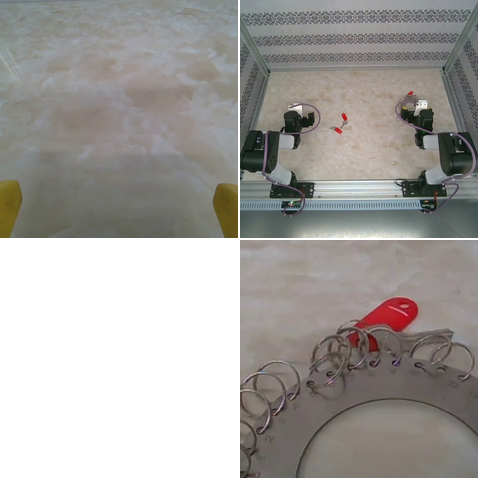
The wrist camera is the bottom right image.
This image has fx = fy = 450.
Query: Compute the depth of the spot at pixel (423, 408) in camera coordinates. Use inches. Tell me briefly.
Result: Roughly 8.6 inches from the viewpoint.
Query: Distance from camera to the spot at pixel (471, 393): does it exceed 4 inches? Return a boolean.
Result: true
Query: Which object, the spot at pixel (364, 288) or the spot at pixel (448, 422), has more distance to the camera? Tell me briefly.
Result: the spot at pixel (364, 288)
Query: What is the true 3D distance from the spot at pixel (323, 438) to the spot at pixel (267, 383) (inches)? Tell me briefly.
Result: About 1.7 inches, straight-line.
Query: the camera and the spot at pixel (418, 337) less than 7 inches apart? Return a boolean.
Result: false
